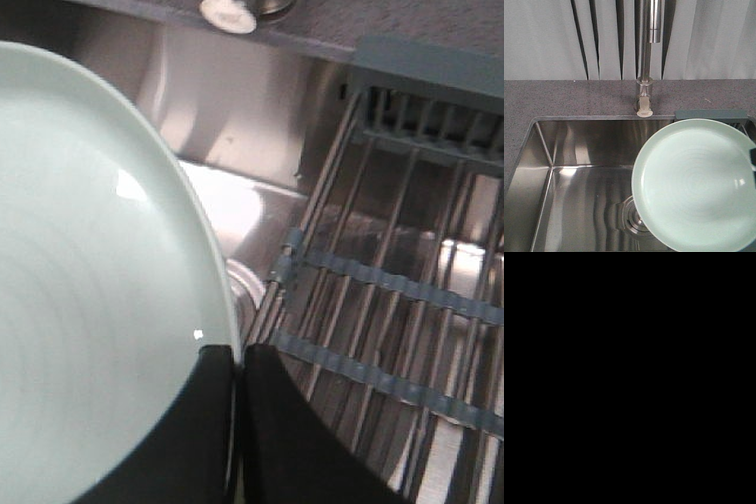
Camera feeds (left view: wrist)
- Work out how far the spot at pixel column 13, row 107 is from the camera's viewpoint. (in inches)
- approximately 6.9in
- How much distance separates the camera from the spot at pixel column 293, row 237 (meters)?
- approximately 0.378m
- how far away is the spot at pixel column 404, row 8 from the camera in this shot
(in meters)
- approximately 0.458m
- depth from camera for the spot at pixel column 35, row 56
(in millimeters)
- approximately 157mm
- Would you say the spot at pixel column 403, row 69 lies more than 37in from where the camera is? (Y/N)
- N
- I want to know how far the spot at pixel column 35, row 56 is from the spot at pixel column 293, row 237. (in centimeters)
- approximately 24.1cm
